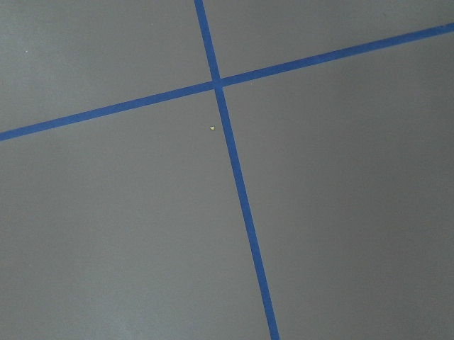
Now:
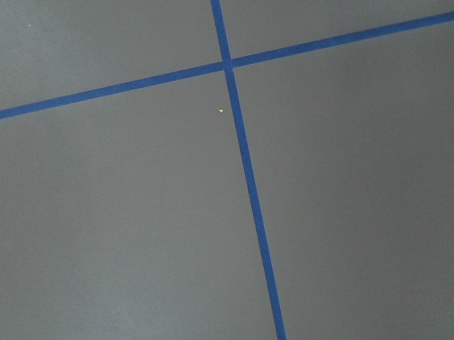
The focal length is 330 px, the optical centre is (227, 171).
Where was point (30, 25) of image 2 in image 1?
[27, 50]
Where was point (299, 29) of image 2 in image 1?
[285, 48]
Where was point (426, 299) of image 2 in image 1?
[417, 305]
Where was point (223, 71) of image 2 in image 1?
[213, 90]
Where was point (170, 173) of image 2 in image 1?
[165, 189]
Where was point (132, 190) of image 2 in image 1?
[128, 206]
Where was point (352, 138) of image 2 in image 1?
[339, 151]
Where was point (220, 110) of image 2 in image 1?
[212, 128]
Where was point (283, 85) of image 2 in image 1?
[271, 102]
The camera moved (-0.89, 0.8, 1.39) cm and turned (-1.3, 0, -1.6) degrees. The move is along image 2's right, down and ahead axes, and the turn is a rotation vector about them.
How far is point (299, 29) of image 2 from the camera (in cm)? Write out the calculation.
In image 1: (285, 48)
Lens distortion: small
With the camera's turn undone = (285, 48) rotated by (1.3, 0, 1.6) degrees = (289, 41)
Shift in y = 41 - 29 = 12 px
Pixels from centre = 41 - 171 = -130 px
Depth = (focal length × move down - pixels from centre × move ahead) / shift = (330 × 0.8 - (-130) × 1.39) / 12 = (264 - (-180.7)) / 12 = 444.7 / 12 = 37.1 cm
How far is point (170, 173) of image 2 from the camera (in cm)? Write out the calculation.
In image 1: (165, 189)
Lens distortion: small
With the camera's turn undone = (165, 189) rotated by (1.3, 0, 1.6) degrees = (165, 180)
Shift in y = 180 - 173 = 7 px, too small to triangulate
Depth ≈ 38.2 cm
